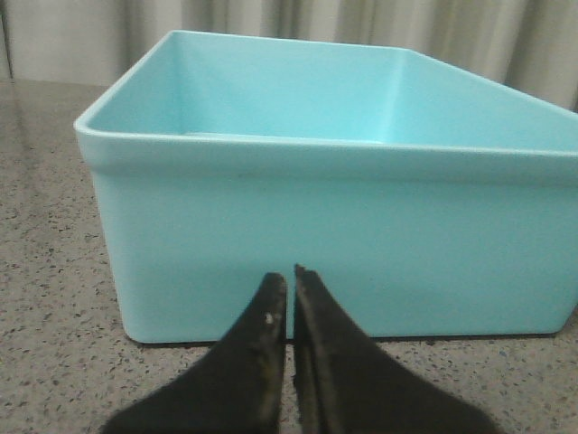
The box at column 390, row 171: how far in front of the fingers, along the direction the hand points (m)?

Approx. 0.064 meters.

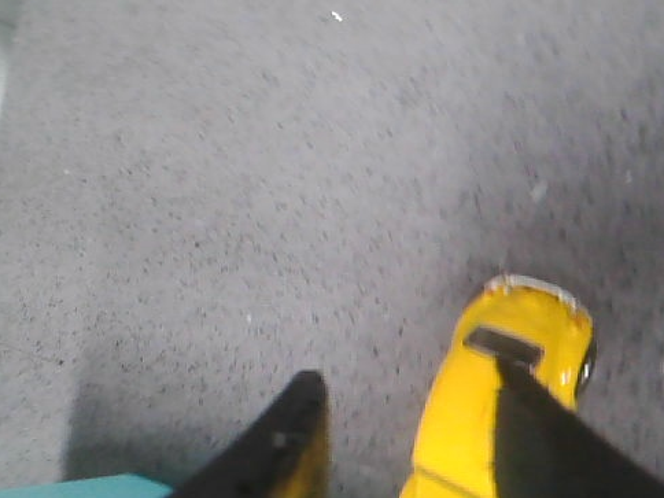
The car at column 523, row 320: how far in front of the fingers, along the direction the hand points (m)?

Approx. 0.103 meters.

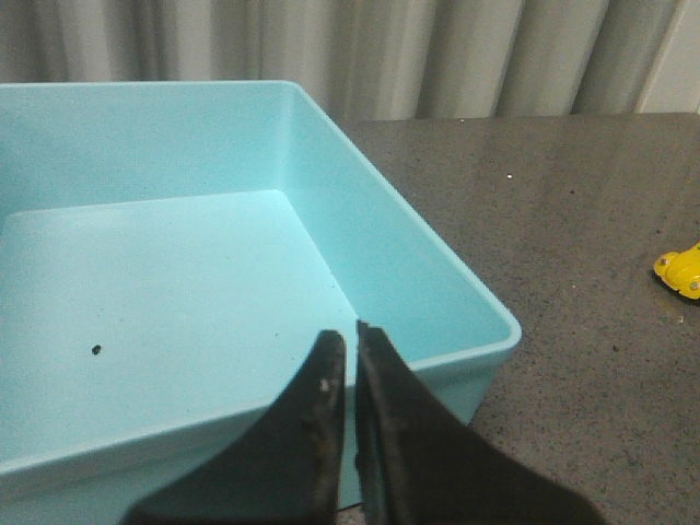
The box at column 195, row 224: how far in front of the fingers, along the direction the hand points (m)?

Approx. 0.306 meters.

